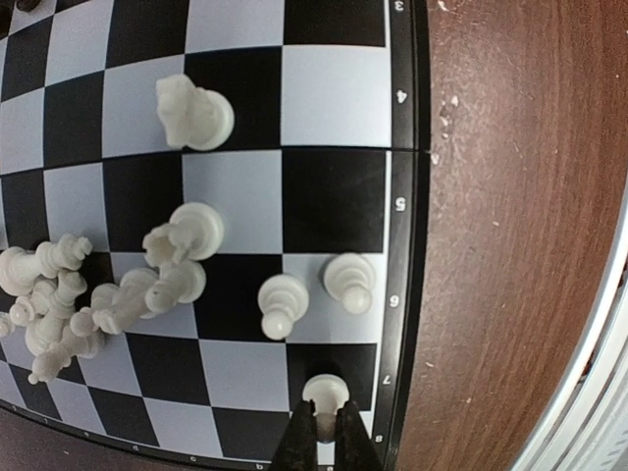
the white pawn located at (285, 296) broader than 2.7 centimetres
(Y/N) N
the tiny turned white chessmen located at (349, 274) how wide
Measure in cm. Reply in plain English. My estimate is 1.5 centimetres.
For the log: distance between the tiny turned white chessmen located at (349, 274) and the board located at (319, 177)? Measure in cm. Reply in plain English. ~3.0 centimetres
